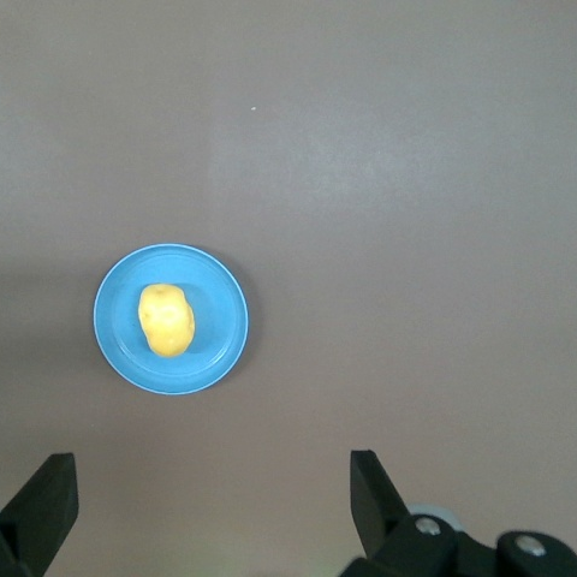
[request] Is the target, the plate at (x=186, y=267), left or right of where the fingers are?
A) left B) right
[reply] A) left
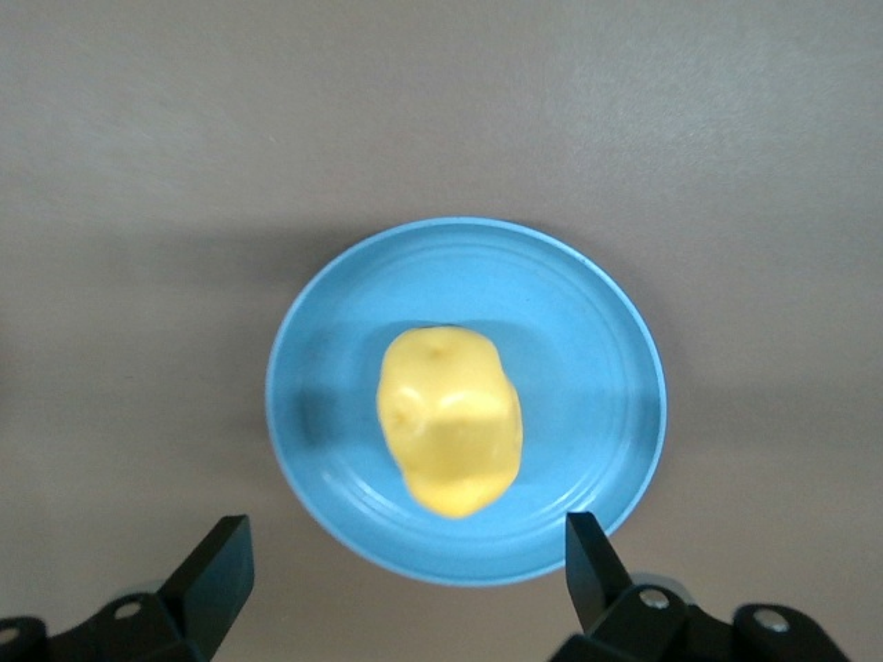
[request] Is the target, the plate at (x=571, y=338), left or right of where the fingers are?
A) right B) left
[reply] A) right
